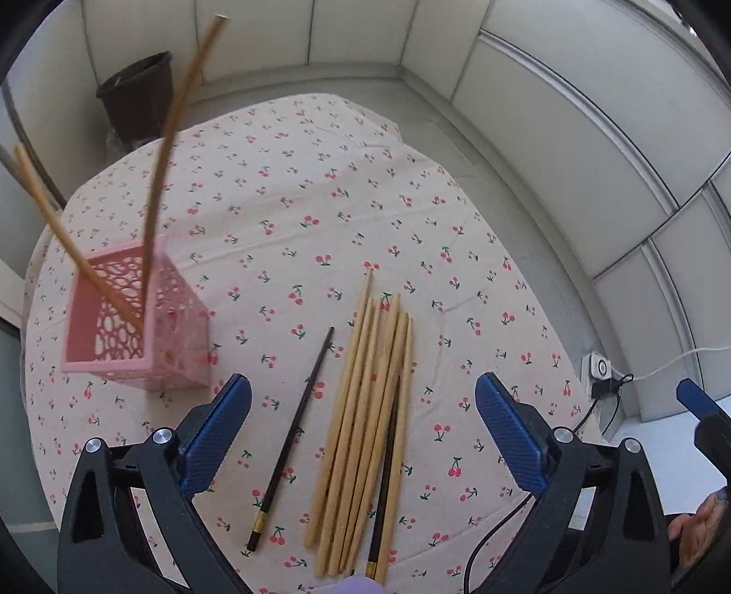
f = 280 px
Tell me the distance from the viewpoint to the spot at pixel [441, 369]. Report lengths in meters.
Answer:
0.229 m
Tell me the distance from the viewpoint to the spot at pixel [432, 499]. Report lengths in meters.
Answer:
0.180 m
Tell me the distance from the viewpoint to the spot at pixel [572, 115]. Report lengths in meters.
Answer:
0.436 m
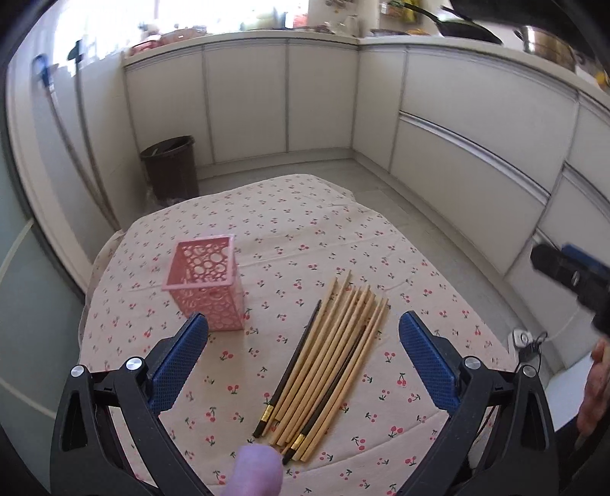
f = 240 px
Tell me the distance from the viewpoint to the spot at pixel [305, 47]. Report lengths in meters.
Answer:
0.848 m
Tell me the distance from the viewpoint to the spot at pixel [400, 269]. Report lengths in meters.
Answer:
0.370 m
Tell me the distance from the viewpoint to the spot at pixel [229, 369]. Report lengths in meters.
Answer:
0.244 m
